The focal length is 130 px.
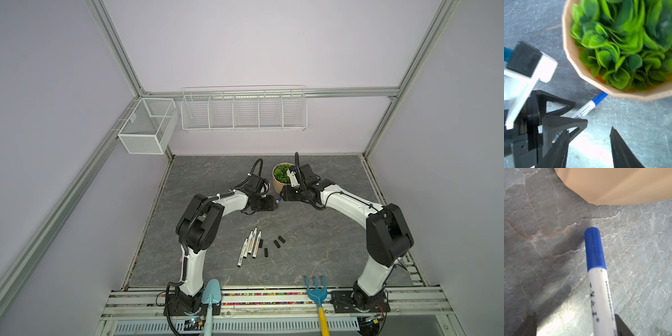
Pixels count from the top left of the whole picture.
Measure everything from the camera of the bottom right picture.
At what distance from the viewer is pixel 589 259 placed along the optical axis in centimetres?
9.5

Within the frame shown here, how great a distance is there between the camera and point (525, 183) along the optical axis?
0.087 meters

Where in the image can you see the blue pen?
(600, 295)

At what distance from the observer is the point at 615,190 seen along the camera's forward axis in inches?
3.38

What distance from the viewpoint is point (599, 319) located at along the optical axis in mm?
76

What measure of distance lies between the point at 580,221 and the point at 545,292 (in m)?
0.062

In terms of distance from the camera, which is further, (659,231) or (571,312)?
(659,231)

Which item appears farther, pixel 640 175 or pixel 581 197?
pixel 581 197

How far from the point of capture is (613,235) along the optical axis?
142 millimetres

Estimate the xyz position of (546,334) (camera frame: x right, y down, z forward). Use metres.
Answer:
(-0.024, 0.044, 0.075)

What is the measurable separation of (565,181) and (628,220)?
8.6 cm

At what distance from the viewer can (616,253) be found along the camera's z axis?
0.146m

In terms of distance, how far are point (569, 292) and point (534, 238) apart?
5.2 cm

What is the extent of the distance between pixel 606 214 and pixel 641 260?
0.076 meters

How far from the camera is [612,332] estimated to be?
0.073 metres

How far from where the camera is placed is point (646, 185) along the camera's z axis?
0.073 metres

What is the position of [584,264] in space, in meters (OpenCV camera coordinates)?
(-0.004, 0.010, 0.122)

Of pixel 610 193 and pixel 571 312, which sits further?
pixel 571 312
